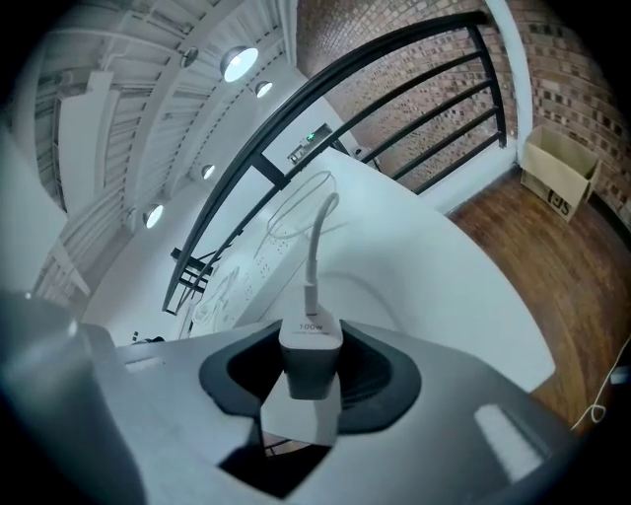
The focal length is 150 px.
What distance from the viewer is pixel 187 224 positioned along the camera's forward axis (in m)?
3.699

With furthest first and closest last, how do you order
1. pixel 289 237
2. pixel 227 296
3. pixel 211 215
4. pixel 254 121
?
pixel 254 121 → pixel 211 215 → pixel 227 296 → pixel 289 237

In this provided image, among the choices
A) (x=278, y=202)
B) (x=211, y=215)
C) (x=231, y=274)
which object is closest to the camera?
(x=231, y=274)

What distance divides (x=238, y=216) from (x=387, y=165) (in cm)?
481.7

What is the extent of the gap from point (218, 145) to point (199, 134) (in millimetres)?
1004

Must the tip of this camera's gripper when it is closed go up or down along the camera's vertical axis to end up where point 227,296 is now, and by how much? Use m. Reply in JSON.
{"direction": "down", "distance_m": 0.062}

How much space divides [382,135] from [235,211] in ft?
15.896

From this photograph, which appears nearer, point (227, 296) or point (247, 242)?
point (227, 296)

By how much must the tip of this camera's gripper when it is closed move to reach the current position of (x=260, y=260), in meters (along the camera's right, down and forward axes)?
(-0.094, -0.030, 0.168)

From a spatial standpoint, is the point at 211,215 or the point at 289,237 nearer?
the point at 289,237

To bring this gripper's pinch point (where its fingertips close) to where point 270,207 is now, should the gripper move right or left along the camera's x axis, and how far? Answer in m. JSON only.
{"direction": "left", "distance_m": 0.143}

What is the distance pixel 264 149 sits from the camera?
0.559 metres

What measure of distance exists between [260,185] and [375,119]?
379.1 cm

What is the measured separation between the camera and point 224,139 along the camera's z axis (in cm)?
379.4

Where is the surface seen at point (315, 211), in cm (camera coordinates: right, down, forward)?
(0.2, -6.3, 24.9)

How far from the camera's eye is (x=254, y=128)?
3.768 meters

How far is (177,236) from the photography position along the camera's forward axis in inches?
131.25

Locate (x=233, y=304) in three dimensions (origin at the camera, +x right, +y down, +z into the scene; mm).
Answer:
(-163, 112, 269)

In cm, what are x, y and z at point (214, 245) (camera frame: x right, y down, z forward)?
(-297.5, -10.9, 398.1)

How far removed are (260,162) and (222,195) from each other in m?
0.278

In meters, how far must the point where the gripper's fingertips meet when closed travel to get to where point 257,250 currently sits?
0.264

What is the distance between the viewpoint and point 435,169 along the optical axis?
174.7 cm

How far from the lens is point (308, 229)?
0.733 feet

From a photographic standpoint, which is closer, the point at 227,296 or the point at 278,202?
the point at 227,296

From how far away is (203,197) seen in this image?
14.633 ft

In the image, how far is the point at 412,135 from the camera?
162.0cm

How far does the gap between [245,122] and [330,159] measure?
540.1 cm
